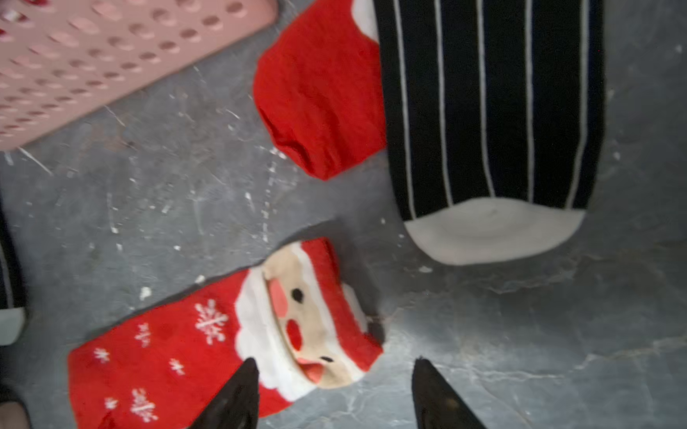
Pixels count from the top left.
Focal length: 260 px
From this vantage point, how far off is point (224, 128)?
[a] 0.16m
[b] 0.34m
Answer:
a
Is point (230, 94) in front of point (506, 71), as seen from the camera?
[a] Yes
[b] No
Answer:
b
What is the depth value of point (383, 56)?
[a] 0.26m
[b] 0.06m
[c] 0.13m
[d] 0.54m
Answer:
c
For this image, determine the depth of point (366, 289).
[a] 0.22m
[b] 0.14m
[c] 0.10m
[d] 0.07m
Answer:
b
